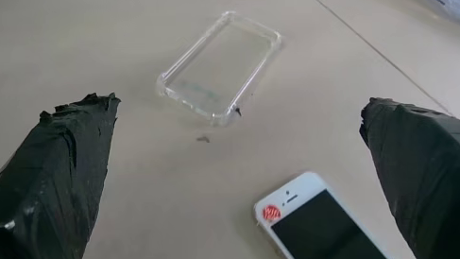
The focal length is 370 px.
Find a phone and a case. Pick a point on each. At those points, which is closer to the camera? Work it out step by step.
Phone: pixel (339, 242), depth ≈ 22.0 cm
Case: pixel (221, 64), depth ≈ 31.1 cm
Depths: 22.0 < 31.1
Closer to the camera: phone
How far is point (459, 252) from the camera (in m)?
0.07
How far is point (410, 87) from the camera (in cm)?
32.8
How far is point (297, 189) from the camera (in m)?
0.24
